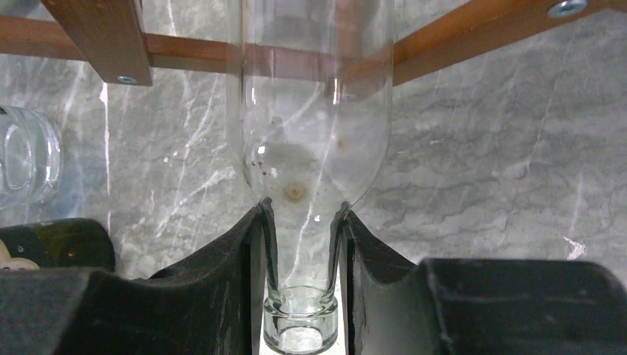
Prompt: Figure out the distance from the fingertips to the bottle at column 63, row 243. Use a full sentence.
Response: From the fingertips, the distance to the bottle at column 63, row 243 comes to 0.213 m.

